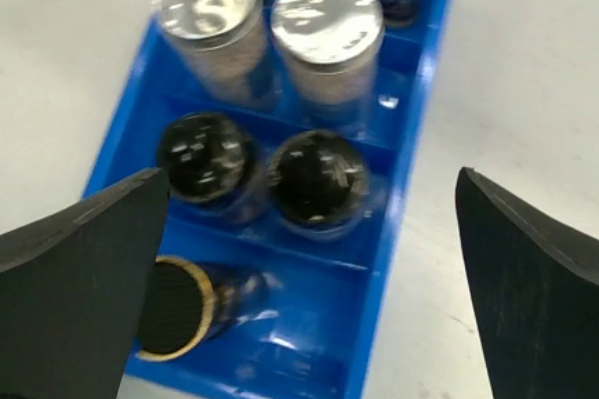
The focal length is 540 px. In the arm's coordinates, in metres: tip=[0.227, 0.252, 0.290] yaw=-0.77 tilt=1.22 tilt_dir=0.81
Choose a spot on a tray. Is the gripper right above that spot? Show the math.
Tray: pixel (291, 365)
Where the gripper would land: (336, 256)
Error right in the picture ≈ -0.033 m
Error up in the picture ≈ -0.071 m
Picture right, in the arm's axes = (cos(yaw), sin(yaw)) = (cos(-0.77), sin(-0.77)) = (0.718, -0.696)
Picture up, in the arm's axes = (-sin(yaw), cos(yaw)) = (0.696, 0.718)
Move = error right × picture right + error up × picture up = -0.033 × (0.718, -0.696) + (-0.071) × (0.696, 0.718) = (-0.073, -0.028) m
Target = tip + move = (0.227, 0.252) + (-0.073, -0.028) = (0.154, 0.224) m
Distance to move = √((-0.073)² + (-0.028)²) = 0.078 m
Lined up (within 0.02 m)? 0.078 ≥ 0.02, so no
